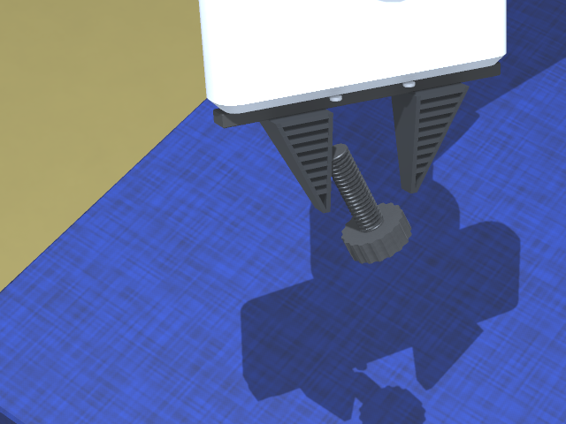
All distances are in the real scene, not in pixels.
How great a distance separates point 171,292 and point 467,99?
0.783 feet

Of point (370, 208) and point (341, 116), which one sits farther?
point (341, 116)

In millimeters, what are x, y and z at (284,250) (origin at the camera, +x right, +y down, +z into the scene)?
(1, 23, 820)

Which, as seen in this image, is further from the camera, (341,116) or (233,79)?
(341,116)

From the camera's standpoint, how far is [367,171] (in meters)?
0.86

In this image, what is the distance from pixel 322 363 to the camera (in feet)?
2.53

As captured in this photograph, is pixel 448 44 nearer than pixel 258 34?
No

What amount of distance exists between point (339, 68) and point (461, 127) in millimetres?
340

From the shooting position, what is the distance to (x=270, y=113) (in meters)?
0.55

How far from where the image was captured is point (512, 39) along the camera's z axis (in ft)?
3.05

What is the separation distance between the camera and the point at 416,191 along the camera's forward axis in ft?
1.96

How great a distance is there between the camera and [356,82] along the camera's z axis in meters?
0.56

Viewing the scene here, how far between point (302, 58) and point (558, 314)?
1.020 feet

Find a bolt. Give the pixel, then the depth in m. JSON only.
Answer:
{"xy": [369, 219], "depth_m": 0.590}

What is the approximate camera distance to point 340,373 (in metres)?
0.77

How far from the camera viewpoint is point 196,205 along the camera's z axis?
84.1 centimetres

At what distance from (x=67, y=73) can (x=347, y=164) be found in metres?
1.53

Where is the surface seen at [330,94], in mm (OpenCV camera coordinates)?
(19, -47, 559)
